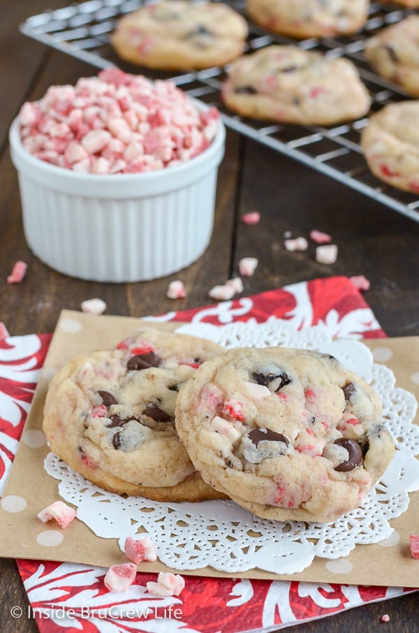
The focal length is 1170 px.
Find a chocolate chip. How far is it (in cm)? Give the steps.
Position in the image: (266, 436)
Endpoints: (248, 434), (288, 440)
Apparent size = sqrt((288 - 248)^2 + (440 - 434)^2) = 40 px
Actual size: about 1.2 cm
Distance = focal length * actual size / apparent size = 1170 * 1.2 / 40 = 35.1 cm
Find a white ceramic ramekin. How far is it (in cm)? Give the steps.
Position in the image: (119, 214)
Endpoints: (24, 214), (213, 214)
Apparent size = 213 - 24 = 189 px
Actual size: about 7.7 cm
Distance = focal length * actual size / apparent size = 1170 * 7.7 / 189 = 47.7 cm
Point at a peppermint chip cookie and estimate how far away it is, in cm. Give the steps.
Position in the image: (285, 433)
Endpoints: (178, 395), (385, 467)
Apparent size = sqrt((385 - 178)^2 + (467 - 395)^2) = 219 px
Actual size: about 6.9 cm
Distance = focal length * actual size / apparent size = 1170 * 6.9 / 219 = 36.9 cm
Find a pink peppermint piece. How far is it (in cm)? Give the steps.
Position in the image: (167, 585)
Endpoints: (146, 587), (184, 582)
Apparent size = sqrt((184 - 146)^2 + (587 - 582)^2) = 38 px
Actual size: about 1.1 cm
Distance = focal length * actual size / apparent size = 1170 * 1.1 / 38 = 33.9 cm
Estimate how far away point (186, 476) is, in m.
0.372
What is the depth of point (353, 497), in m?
0.358
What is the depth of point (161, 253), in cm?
49.4
